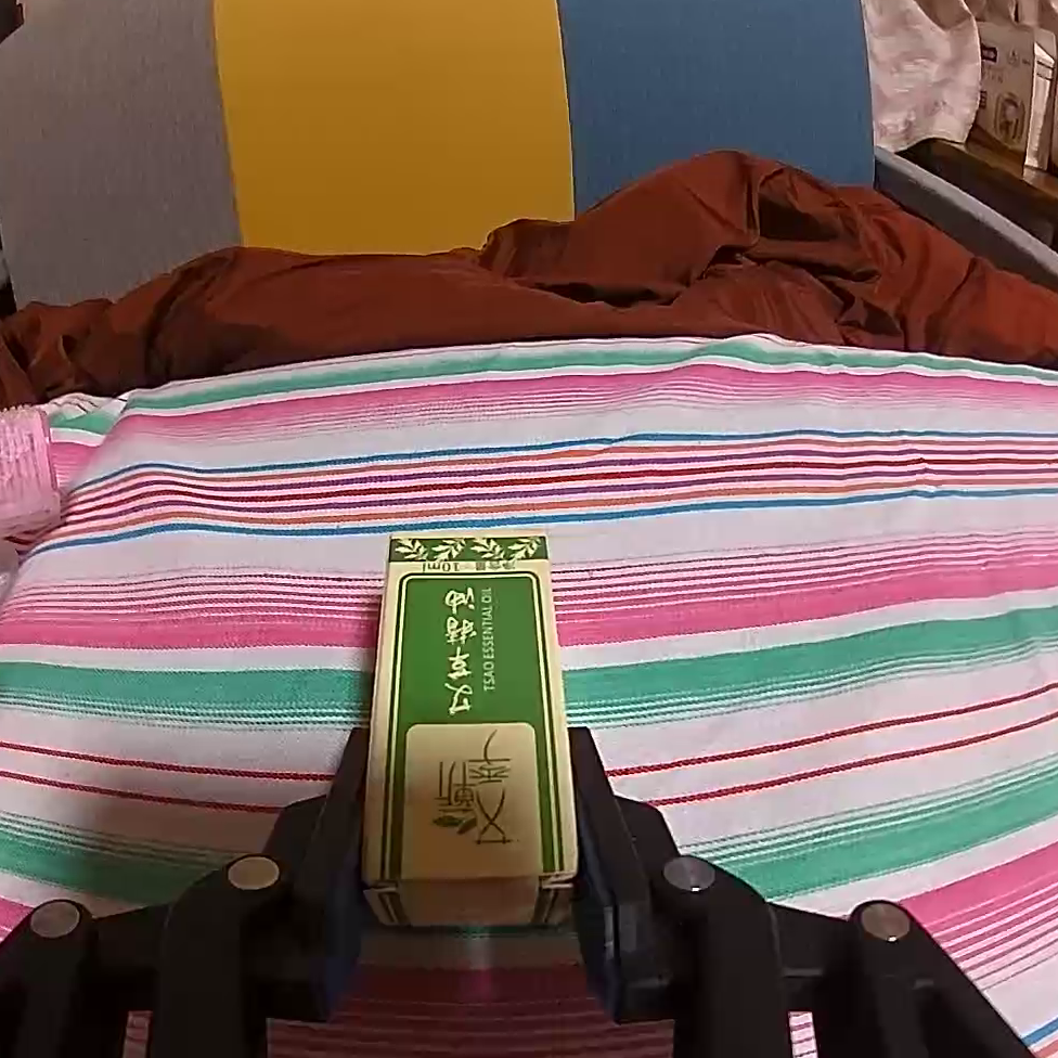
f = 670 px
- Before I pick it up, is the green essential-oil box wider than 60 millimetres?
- nope
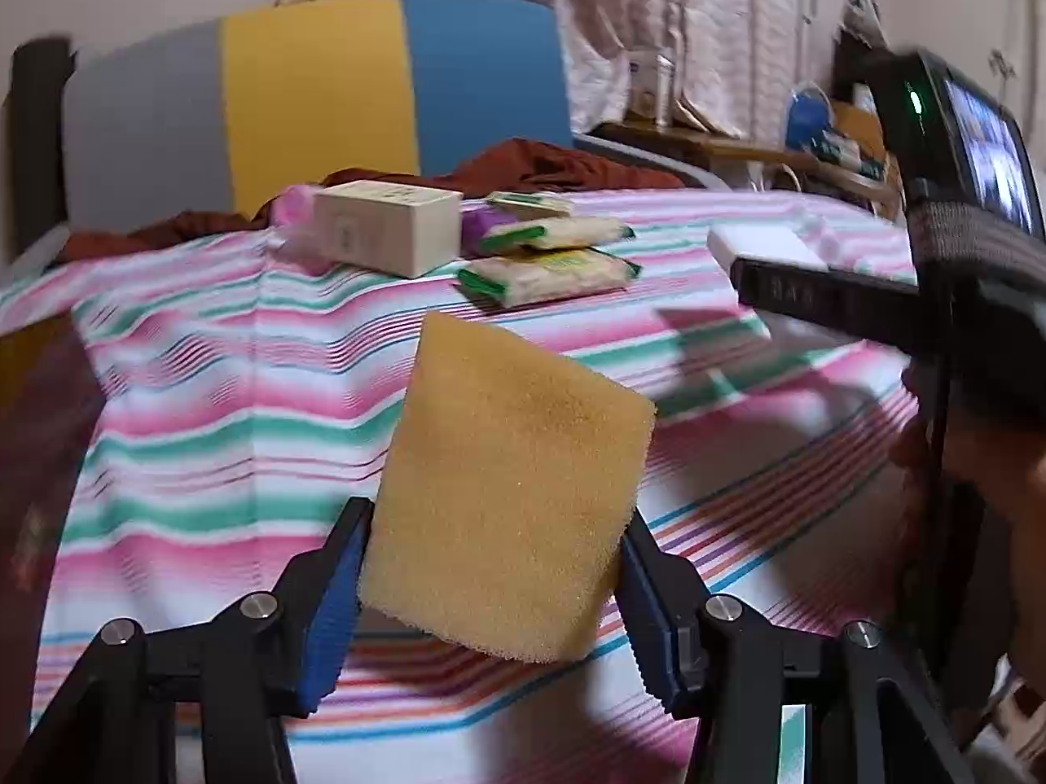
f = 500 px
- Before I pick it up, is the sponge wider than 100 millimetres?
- nope
